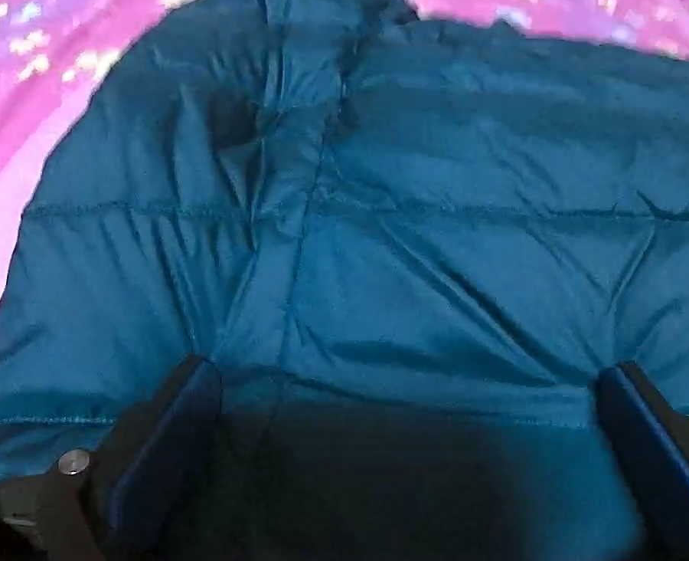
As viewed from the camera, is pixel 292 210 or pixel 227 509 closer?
pixel 227 509

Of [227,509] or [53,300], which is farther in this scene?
[53,300]

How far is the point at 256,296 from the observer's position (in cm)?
12.8

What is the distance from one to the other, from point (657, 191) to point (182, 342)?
0.147m

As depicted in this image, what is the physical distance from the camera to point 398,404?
115mm

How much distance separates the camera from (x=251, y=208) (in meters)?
0.139

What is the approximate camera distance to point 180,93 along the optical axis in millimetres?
154

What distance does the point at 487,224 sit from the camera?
12.1cm

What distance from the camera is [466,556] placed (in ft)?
0.287

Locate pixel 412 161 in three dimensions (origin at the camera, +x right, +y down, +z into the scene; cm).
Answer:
(1.9, -3.4, 13.2)

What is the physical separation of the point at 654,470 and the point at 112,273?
0.474ft

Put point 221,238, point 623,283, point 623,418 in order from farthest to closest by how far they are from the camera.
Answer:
point 221,238, point 623,283, point 623,418

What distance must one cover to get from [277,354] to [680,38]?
678mm

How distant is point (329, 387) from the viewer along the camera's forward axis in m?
0.119

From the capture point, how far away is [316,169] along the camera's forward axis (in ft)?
0.461

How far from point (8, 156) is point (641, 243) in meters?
0.308

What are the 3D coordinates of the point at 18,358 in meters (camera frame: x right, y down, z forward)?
(-0.099, 0.025, 0.117)

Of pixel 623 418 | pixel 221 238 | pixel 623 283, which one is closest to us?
pixel 623 418

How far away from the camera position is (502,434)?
0.107 metres

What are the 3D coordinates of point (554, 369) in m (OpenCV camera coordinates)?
(0.053, 0.023, 0.111)

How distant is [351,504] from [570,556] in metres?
0.051

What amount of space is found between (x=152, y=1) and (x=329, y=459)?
0.429 m

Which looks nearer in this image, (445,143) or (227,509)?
(227,509)
